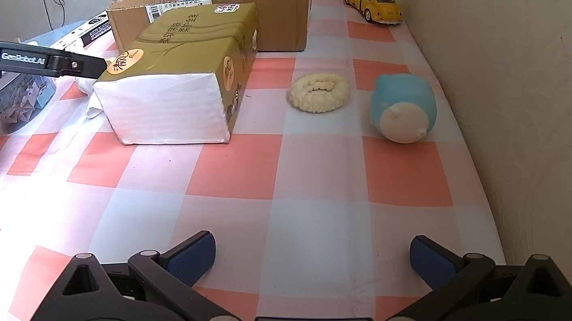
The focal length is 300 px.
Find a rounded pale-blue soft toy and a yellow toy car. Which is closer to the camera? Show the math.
Rounded pale-blue soft toy: at (401, 105), depth ≈ 18.0 cm
Yellow toy car: at (374, 1), depth ≈ 34.7 cm
Comparison: 18.0 < 34.7
Closer: rounded pale-blue soft toy
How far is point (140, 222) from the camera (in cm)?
15.9
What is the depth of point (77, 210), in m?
0.159
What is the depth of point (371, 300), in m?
0.135
